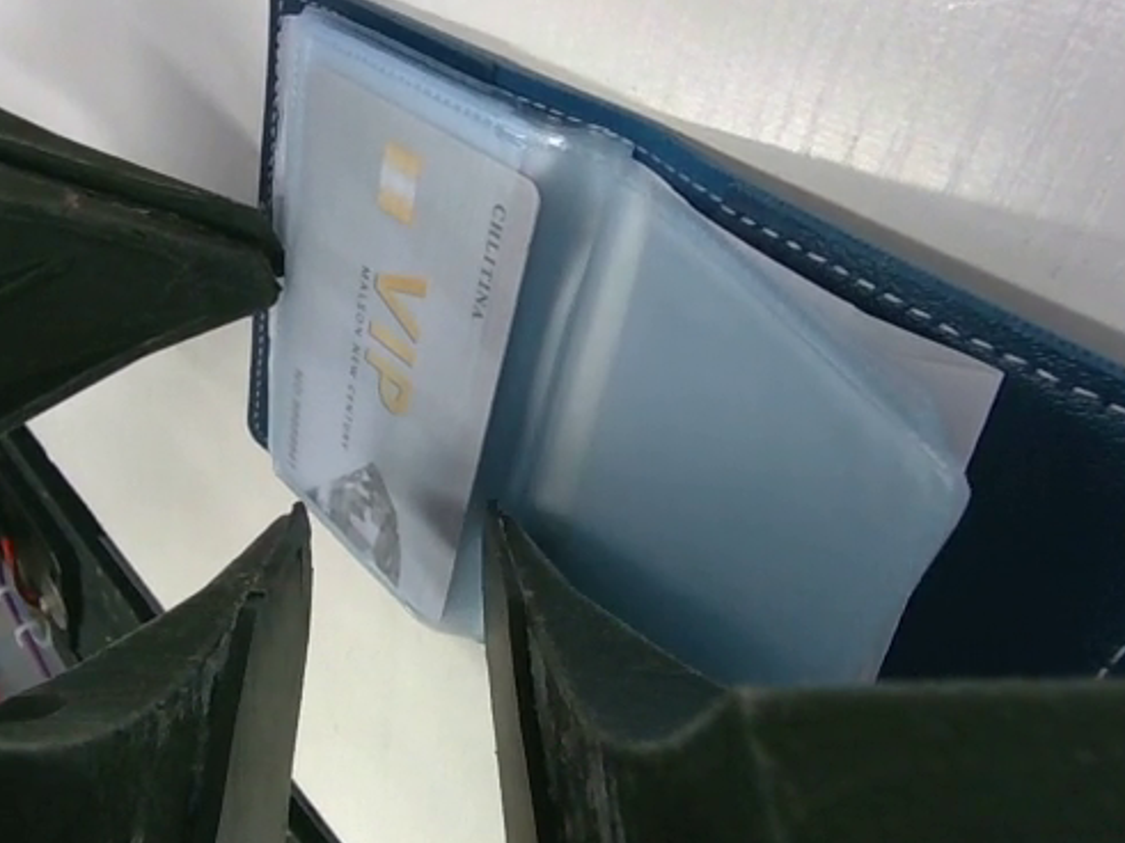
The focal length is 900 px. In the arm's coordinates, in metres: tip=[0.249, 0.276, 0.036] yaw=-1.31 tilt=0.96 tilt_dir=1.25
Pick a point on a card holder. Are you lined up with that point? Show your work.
Card holder: pixel (1039, 585)
Going straight down, the gripper lands at: (435, 518)
Gap right in the picture: about 0.086 m
Gap up in the picture: about 0.026 m (as if seen from straight overhead; perspective puts the point's pixel below the landing spot)
Picture right, in the arm's axes = (cos(yaw), sin(yaw)) = (cos(-1.31), sin(-1.31)) = (0.258, -0.966)
Picture up, in the arm's axes = (-sin(yaw), cos(yaw)) = (0.966, 0.258)
Move = gap right * picture right + gap up * picture up = 0.086 * (0.258, -0.966) + 0.026 * (0.966, 0.258) = (0.047, -0.076) m
Goal = tip + move = (0.249, 0.276) + (0.047, -0.076) = (0.296, 0.200) m
Length of the move = sqrt(0.047^2 + (-0.076)^2) = 0.089 m
Lined up (within 0.02 m)? 0.089 >= 0.02, so no
